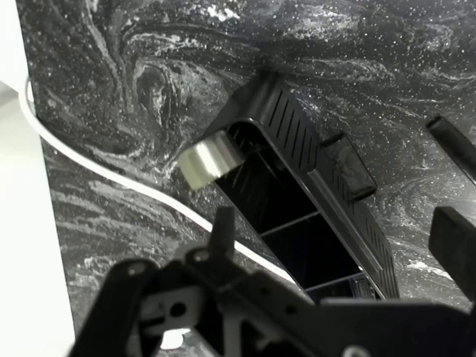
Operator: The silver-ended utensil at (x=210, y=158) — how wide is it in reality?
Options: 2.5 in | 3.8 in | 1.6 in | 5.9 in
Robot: 1.6 in
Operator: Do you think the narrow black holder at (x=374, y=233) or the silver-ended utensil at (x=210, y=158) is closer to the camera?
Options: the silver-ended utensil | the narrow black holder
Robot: the silver-ended utensil
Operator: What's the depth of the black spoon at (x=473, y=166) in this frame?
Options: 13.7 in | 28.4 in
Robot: 13.7 in
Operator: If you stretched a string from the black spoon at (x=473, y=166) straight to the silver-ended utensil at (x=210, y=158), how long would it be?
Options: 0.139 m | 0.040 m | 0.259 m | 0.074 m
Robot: 0.259 m
